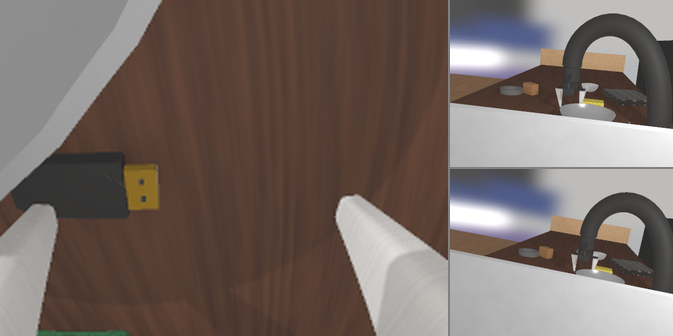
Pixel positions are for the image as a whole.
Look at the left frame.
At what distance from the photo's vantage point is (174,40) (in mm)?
86

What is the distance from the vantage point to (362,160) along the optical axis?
11.5 centimetres

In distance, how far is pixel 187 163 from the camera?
107 millimetres

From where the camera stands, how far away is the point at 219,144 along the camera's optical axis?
105 mm

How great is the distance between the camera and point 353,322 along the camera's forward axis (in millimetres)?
176

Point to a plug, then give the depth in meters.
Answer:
[88,186], 0.099 meters

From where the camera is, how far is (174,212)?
11.7cm

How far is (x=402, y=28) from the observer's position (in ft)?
0.298

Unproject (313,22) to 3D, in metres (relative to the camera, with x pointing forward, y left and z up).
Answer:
(0.088, -0.023, 0.035)

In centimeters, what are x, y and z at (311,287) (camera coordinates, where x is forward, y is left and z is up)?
(15.0, -3.7, -4.9)

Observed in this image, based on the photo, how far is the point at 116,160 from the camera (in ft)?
0.318
